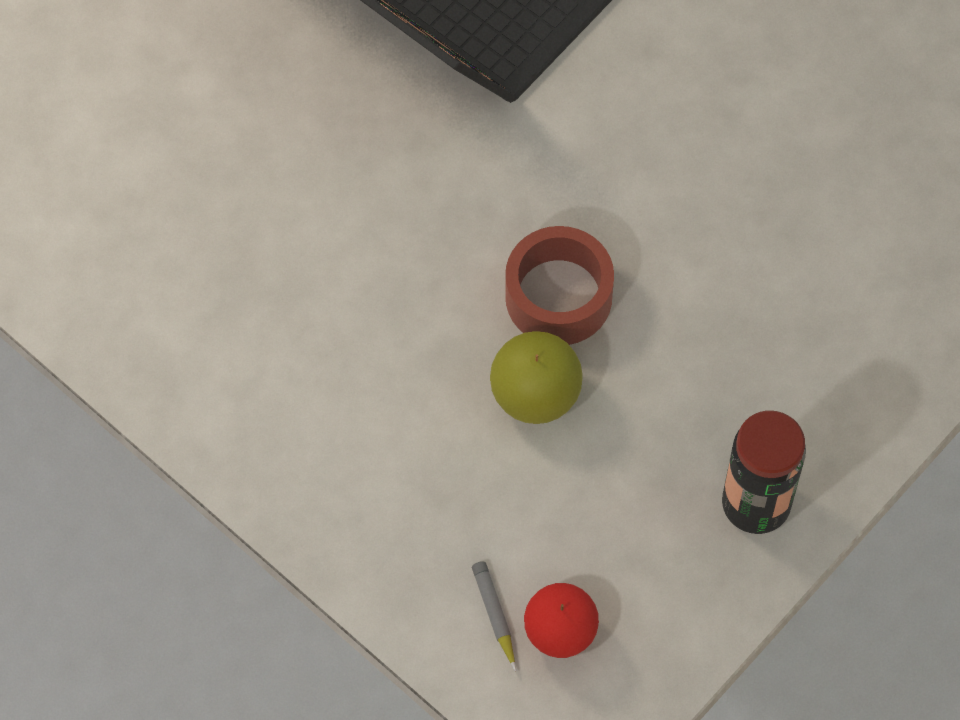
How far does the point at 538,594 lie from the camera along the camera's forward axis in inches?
90.53

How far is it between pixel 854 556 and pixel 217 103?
3.505 ft

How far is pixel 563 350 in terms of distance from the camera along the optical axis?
2371mm

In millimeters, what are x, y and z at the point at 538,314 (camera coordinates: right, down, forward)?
(53, -41, 2409)

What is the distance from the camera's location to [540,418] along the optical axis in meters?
2.374

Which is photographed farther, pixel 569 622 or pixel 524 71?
pixel 524 71

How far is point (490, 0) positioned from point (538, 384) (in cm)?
44.0

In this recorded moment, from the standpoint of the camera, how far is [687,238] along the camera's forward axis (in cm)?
249.2

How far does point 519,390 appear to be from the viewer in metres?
2.358

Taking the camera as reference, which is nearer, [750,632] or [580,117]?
[750,632]

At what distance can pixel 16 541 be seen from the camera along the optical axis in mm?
3215

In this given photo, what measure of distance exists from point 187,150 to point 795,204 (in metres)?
0.581

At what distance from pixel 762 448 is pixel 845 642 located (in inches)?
38.02

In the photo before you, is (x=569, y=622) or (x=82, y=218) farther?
(x=82, y=218)

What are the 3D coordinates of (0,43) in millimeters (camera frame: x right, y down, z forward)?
(-467, -308, 2585)

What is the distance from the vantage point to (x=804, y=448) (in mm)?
2246

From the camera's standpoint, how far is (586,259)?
8.071ft

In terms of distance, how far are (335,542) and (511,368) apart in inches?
8.72

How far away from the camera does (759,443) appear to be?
2.247 metres

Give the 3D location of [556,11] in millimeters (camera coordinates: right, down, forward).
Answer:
(74, -339, 2579)

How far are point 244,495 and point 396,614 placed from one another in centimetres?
17.9
